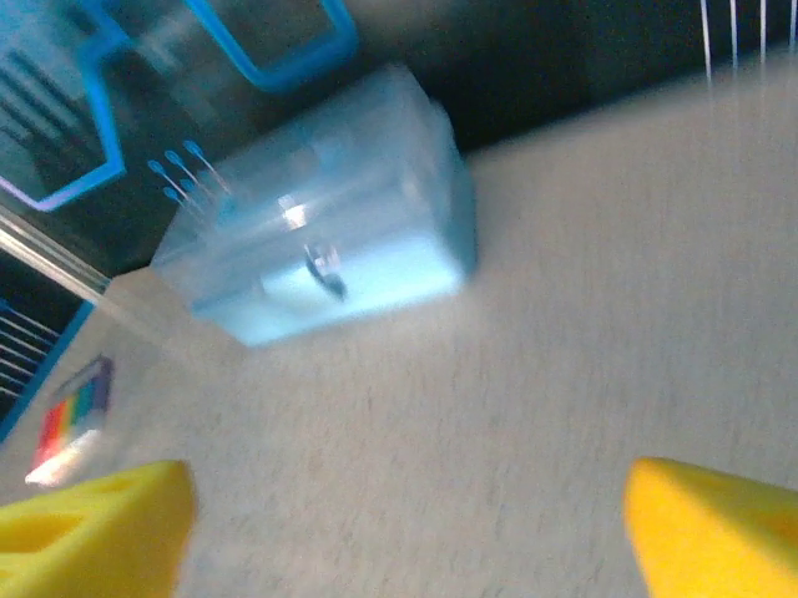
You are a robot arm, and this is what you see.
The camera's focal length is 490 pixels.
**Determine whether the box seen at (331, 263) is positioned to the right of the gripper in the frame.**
no

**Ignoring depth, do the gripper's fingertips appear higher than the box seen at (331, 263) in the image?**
no

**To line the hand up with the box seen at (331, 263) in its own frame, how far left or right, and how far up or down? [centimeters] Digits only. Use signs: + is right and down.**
(-5.5, 6.4)

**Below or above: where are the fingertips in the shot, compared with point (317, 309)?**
below

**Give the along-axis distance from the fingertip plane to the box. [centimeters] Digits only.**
27.7

